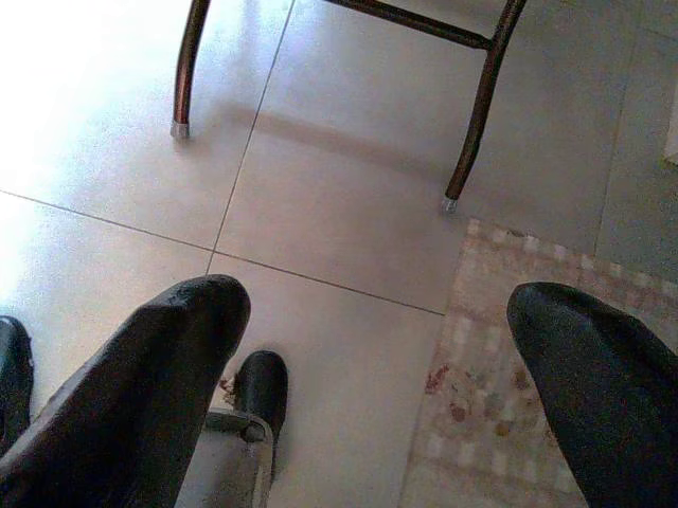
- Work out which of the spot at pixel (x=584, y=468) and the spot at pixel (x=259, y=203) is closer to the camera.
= spot at pixel (x=584, y=468)
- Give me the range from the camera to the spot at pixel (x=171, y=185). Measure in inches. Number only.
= 24.4
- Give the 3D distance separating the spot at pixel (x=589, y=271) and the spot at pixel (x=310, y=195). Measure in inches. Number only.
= 17.9
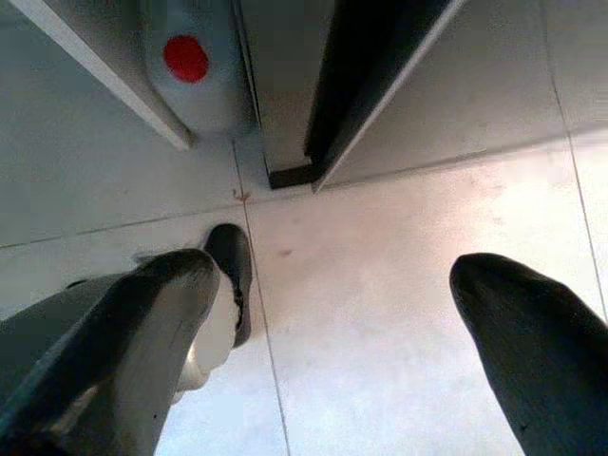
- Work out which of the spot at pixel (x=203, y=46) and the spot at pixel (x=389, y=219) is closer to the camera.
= spot at pixel (x=203, y=46)
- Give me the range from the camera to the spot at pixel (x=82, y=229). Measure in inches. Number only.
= 24.3
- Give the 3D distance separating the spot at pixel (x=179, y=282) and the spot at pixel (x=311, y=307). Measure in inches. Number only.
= 22.3
